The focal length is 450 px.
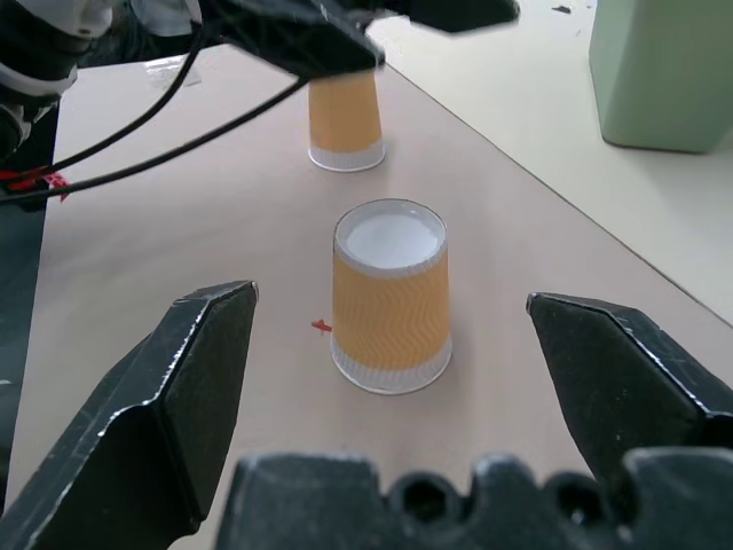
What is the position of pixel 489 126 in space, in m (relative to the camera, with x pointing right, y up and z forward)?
(0.136, 0.151, 0.464)

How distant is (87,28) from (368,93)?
21.0cm

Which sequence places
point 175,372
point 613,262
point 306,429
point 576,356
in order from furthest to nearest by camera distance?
point 613,262, point 306,429, point 576,356, point 175,372

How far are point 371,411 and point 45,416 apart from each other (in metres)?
0.175

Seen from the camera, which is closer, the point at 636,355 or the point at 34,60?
the point at 636,355

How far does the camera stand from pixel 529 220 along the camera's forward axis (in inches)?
13.80

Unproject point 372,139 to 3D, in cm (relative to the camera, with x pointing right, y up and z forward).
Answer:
(1.3, 11.9, 40.0)

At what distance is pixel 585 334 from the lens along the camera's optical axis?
3.17 inches

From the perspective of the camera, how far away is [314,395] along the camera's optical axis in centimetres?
24.4

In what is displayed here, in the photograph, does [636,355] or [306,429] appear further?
[306,429]

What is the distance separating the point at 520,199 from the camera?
1.215 feet

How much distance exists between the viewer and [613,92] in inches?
15.12

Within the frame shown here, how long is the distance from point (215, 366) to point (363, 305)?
0.139m

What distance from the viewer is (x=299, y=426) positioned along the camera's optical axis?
0.760ft

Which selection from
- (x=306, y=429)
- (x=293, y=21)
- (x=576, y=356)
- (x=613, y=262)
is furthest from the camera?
(x=613, y=262)

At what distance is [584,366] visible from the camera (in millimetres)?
80

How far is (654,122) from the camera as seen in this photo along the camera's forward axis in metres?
0.385

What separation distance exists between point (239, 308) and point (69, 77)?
0.869ft

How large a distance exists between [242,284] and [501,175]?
13.88 inches

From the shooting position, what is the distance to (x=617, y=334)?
72 mm

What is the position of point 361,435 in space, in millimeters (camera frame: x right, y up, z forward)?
(2, -82, 227)

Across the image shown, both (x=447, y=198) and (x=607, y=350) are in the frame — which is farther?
(x=447, y=198)

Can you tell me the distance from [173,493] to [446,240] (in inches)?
6.56
